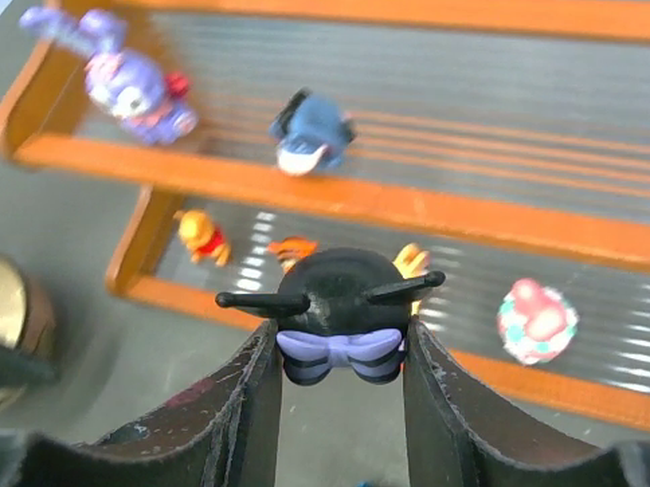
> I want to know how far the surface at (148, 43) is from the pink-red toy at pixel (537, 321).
About 294 millimetres.
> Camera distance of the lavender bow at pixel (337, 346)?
About 127 millimetres.
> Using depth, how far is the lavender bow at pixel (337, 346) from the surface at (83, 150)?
About 241 millimetres.
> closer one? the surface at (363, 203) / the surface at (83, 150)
The surface at (363, 203).
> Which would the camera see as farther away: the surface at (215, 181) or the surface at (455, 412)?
The surface at (215, 181).
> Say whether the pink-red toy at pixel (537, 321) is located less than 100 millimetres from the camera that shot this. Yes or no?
No.
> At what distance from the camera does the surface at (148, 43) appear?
About 348 millimetres.
